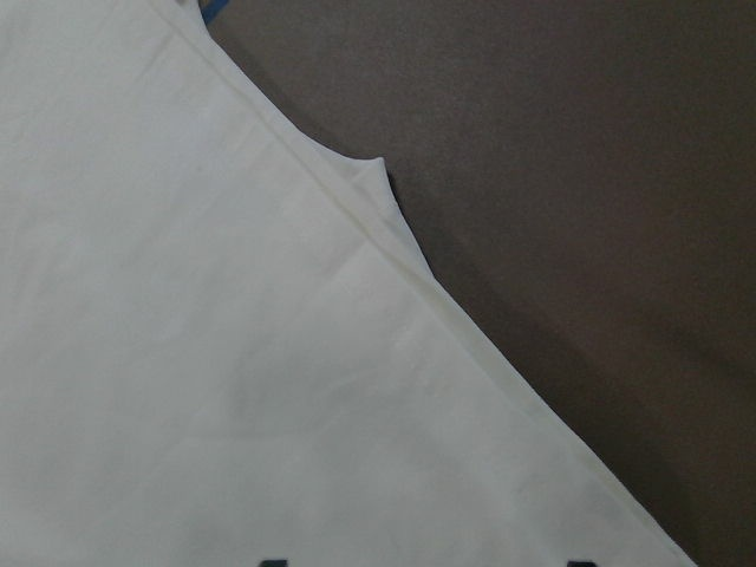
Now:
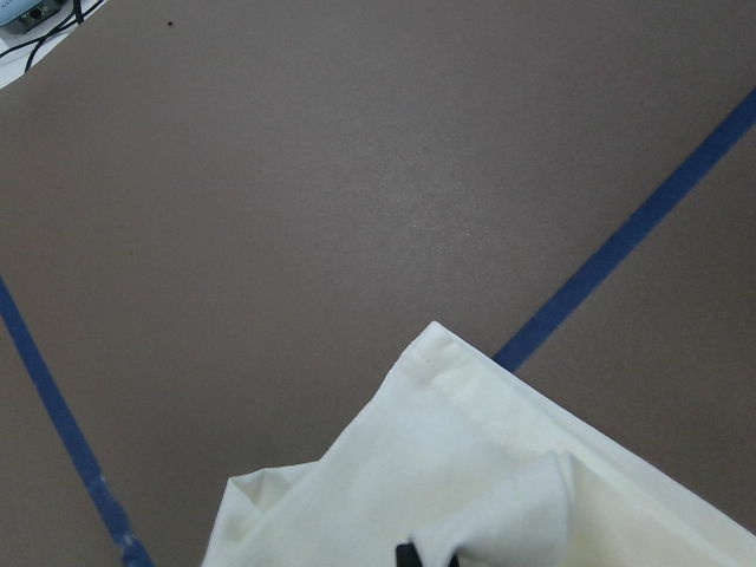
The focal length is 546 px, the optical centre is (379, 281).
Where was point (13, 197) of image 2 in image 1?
out of view
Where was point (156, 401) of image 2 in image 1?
out of view
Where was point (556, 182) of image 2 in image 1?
out of view
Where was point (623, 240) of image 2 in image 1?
out of view
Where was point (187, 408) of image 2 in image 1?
out of view
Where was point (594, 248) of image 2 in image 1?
out of view
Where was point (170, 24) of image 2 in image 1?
out of view
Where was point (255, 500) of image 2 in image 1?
out of view
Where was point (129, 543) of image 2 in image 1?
out of view
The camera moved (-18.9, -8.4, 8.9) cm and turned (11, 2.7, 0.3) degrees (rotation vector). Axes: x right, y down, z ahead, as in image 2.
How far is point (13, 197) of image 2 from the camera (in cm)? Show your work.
In image 1: out of view, so can't triangulate
Depth by eye ≈ 34.9 cm
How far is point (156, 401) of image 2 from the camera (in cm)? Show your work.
In image 1: out of view, so can't triangulate
Depth by eye ≈ 25.4 cm
